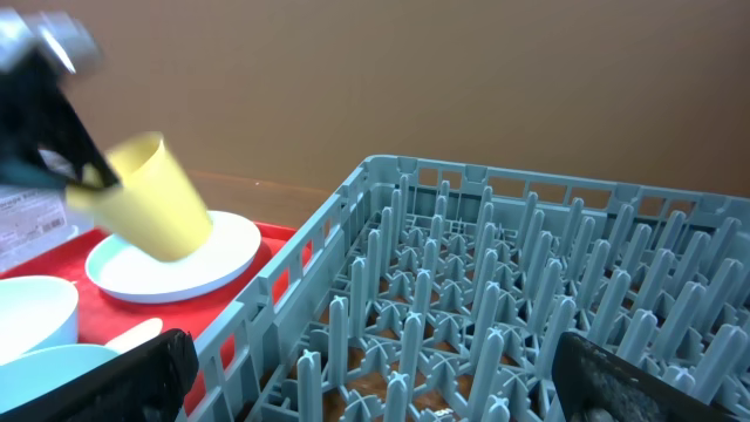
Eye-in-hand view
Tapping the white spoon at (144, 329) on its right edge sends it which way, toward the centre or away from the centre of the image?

away from the centre

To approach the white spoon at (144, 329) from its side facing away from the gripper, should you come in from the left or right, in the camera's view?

left

